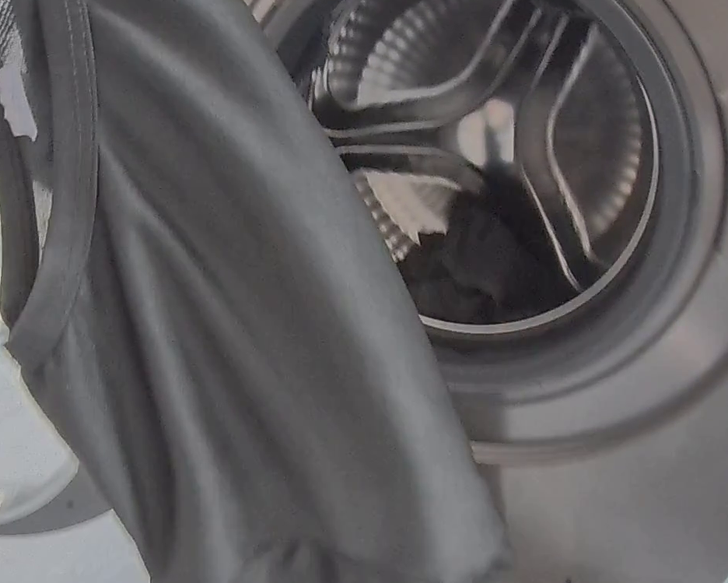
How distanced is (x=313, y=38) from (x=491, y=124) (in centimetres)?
28.0

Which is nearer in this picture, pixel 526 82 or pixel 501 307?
pixel 501 307

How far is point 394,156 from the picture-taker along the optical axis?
1.862ft

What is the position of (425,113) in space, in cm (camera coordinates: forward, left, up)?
(52.7, -8.4, 22.6)

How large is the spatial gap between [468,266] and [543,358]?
13.3cm

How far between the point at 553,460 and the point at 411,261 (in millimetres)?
248

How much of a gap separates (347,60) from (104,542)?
2.923 feet

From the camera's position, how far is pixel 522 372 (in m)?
0.306

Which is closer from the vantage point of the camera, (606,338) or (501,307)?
(606,338)

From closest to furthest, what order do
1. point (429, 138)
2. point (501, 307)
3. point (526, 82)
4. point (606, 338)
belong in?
point (606, 338) → point (501, 307) → point (526, 82) → point (429, 138)

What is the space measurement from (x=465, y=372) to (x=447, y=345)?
51 millimetres

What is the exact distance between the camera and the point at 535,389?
0.302 metres

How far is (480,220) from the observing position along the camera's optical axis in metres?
0.433

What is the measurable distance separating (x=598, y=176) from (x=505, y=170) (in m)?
0.111

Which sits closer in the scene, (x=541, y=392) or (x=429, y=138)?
(x=541, y=392)

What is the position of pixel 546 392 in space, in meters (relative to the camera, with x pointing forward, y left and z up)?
(0.299, -0.140, -0.069)

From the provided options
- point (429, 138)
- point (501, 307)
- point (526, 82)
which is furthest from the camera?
point (429, 138)

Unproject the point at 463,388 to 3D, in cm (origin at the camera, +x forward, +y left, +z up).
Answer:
(32.9, -8.3, -7.5)

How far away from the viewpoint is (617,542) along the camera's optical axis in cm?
31.0

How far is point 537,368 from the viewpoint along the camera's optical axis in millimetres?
299

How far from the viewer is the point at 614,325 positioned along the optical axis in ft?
0.861

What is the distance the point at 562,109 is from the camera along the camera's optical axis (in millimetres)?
462

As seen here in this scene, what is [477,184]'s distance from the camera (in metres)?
0.526
